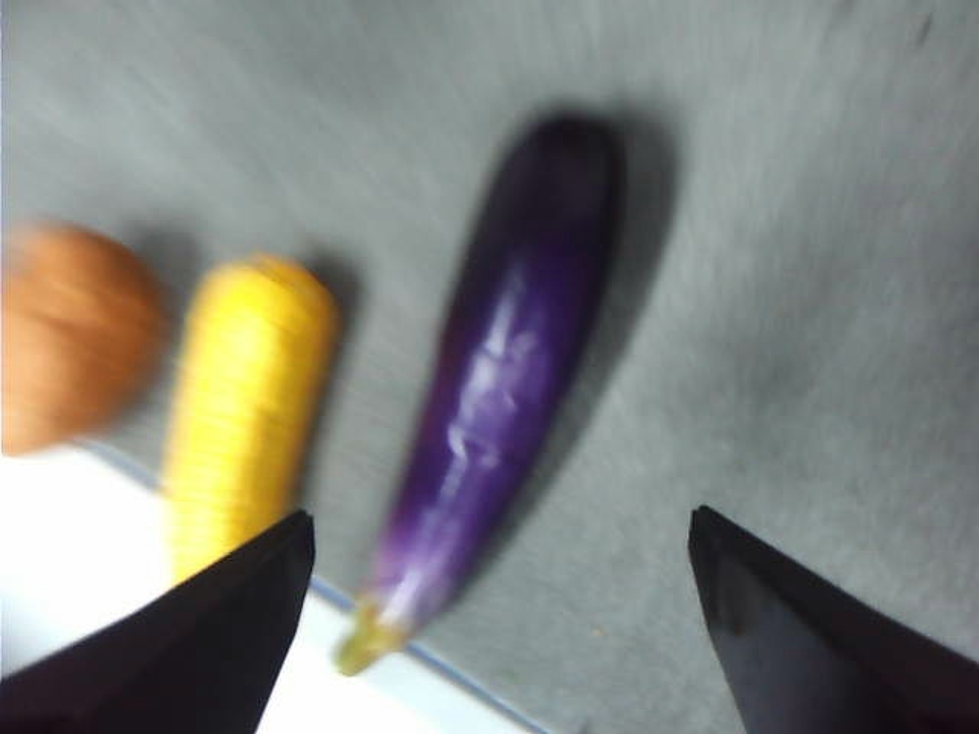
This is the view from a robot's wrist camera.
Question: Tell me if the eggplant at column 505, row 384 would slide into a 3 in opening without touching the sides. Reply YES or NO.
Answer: YES

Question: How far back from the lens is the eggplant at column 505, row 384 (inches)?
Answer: 8.2

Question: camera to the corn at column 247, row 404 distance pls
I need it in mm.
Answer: 239

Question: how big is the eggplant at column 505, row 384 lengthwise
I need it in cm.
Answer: 17.9

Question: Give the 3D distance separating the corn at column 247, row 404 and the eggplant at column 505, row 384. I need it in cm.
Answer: 9.5

